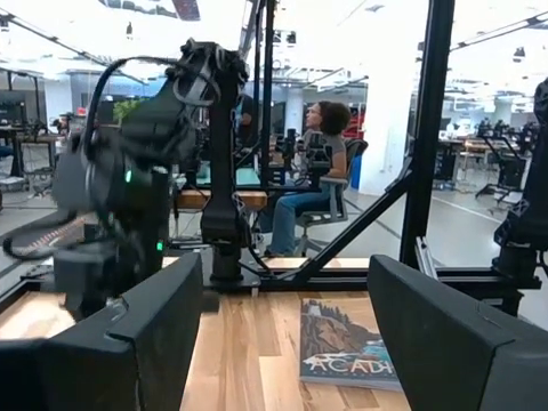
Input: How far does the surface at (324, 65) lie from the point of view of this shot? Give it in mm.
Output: Estimated at 5020mm.
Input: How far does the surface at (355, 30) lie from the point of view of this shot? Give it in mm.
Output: Estimated at 4870mm.
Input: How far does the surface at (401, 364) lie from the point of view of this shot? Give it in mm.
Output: Estimated at 88mm.
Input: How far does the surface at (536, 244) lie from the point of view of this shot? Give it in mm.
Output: Estimated at 742mm.
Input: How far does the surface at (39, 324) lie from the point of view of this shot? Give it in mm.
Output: Estimated at 551mm.
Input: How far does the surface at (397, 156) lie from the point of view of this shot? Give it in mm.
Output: Estimated at 4743mm.
